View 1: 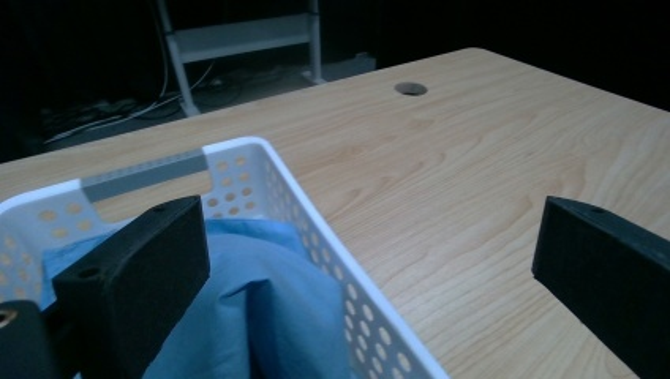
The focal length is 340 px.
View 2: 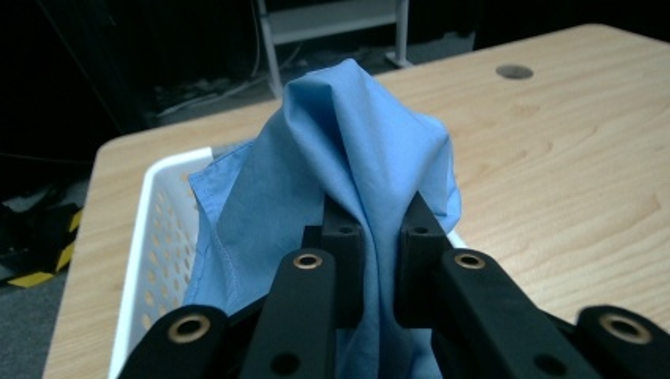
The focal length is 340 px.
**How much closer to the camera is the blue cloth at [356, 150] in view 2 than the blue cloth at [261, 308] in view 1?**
4.6 centimeters

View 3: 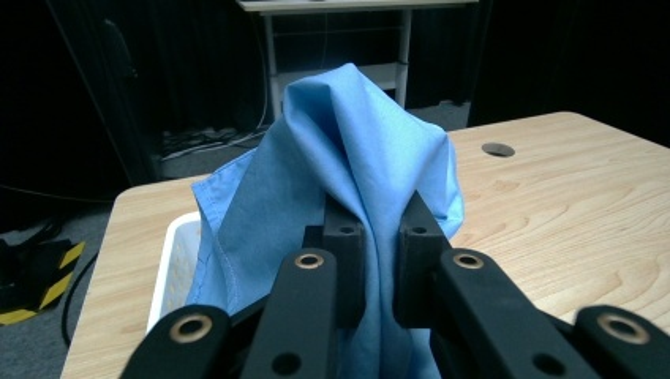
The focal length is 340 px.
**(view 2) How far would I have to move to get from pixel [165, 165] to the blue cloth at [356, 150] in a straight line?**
20.2 centimeters

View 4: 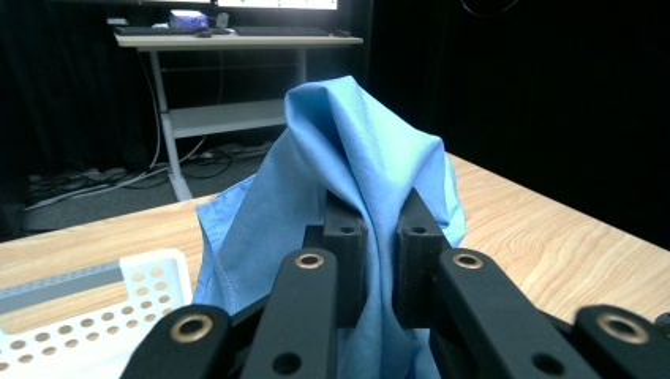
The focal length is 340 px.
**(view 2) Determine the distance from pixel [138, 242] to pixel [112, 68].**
115.3 centimeters

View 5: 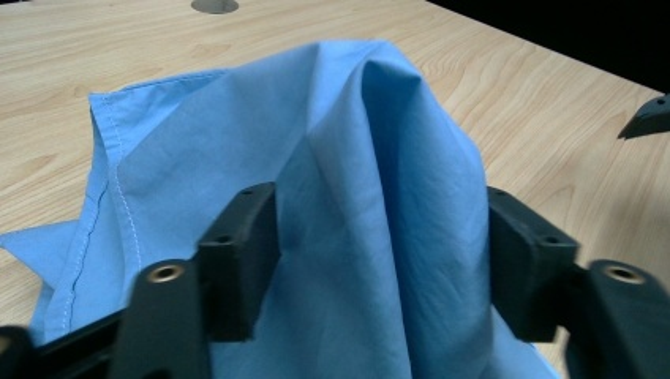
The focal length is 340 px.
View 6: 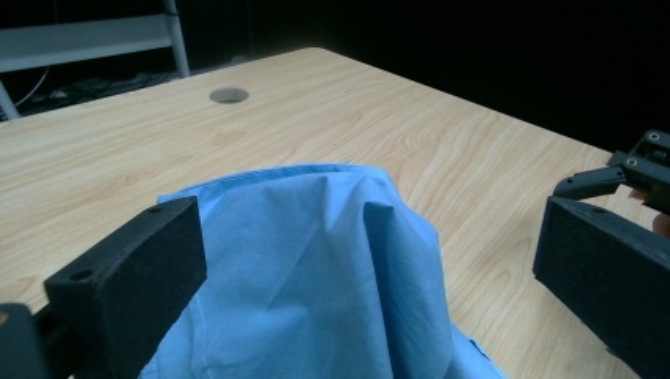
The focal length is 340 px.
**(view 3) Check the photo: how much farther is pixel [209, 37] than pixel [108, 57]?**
64.8 centimeters

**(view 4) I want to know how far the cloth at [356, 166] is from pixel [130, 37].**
148.2 centimeters

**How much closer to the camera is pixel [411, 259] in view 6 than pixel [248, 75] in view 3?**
170.7 centimeters

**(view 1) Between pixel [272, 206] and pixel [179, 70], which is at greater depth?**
Pixel [179, 70]

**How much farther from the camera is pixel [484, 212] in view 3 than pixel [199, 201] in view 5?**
30.1 centimeters

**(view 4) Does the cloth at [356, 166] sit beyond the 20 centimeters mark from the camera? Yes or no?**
No

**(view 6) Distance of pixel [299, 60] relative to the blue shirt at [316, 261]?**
48.8 centimeters

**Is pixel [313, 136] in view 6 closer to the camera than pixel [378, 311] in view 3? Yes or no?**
No

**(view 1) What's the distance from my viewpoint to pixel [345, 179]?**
34.7 centimeters

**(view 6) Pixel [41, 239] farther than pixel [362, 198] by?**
11.3 centimeters

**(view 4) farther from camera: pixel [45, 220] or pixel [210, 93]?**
Pixel [210, 93]

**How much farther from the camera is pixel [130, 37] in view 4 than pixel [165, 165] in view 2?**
99.6 centimeters

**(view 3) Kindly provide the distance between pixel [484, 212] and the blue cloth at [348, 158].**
36.4 centimeters

